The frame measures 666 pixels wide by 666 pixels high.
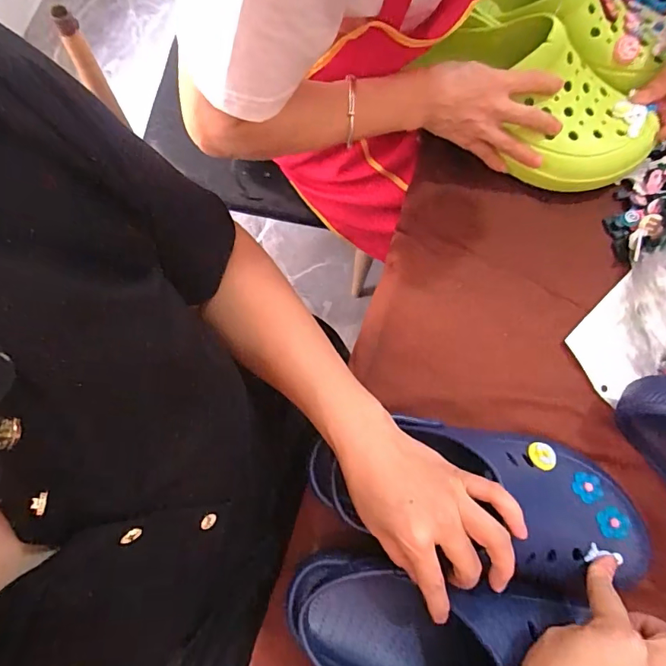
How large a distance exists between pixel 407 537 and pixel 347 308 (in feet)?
2.75

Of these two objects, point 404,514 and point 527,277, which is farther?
point 527,277

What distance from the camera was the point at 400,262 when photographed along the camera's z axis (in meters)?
0.48

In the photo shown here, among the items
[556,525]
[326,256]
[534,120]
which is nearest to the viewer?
[556,525]

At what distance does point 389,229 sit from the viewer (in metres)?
0.65

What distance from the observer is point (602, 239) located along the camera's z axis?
1.605 ft

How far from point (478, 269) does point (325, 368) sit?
21.6 cm

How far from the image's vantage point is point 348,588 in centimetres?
39.7

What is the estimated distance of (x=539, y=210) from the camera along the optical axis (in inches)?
19.59

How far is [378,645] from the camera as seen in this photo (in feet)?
1.24

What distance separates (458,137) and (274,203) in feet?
1.16

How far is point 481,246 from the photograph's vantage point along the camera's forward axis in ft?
1.58

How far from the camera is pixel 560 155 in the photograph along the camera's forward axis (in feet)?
1.53

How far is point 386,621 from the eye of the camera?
0.39 m

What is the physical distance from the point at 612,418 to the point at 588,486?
0.332 ft

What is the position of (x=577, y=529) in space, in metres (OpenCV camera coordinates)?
(0.199, 0.161, 0.367)

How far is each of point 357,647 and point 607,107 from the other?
1.853 ft

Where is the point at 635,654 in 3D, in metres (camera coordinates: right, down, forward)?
(0.182, 0.193, 0.270)

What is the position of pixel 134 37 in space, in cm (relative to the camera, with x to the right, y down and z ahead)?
(-63.9, -94.9, 143.0)

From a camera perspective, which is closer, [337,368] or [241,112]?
[241,112]

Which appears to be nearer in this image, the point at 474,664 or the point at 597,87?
the point at 474,664

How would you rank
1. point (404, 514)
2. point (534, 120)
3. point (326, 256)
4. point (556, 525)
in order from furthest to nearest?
1. point (326, 256)
2. point (534, 120)
3. point (556, 525)
4. point (404, 514)

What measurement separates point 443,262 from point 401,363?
0.12m
